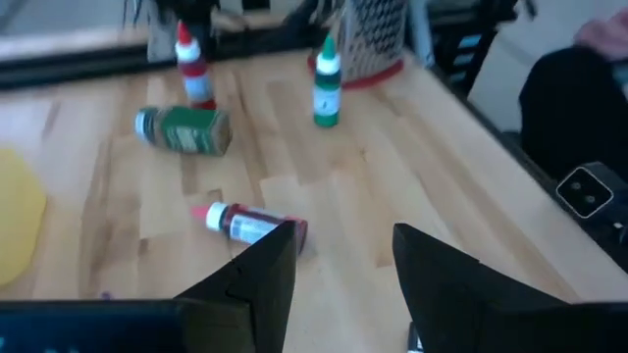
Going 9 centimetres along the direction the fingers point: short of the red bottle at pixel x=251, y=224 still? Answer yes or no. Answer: Yes
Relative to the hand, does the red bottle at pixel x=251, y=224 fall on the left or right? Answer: left
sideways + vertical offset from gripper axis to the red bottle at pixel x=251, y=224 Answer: Left by 7.5 centimetres / down by 9.5 centimetres
